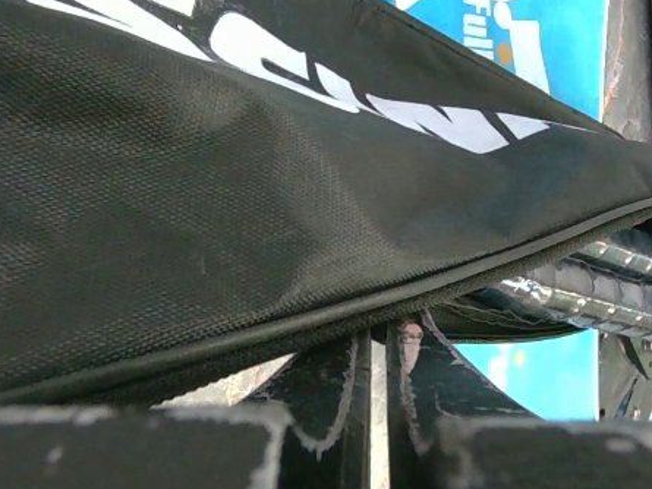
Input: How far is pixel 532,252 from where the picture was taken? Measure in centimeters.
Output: Approximately 13.5 centimeters
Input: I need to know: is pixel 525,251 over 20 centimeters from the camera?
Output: Nope
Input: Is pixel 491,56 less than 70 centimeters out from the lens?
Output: Yep
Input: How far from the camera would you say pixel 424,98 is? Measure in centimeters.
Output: Approximately 22.3 centimeters
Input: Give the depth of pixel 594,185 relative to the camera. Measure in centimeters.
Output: Approximately 16.4 centimeters
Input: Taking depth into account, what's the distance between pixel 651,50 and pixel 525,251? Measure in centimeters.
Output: Approximately 41.0 centimeters
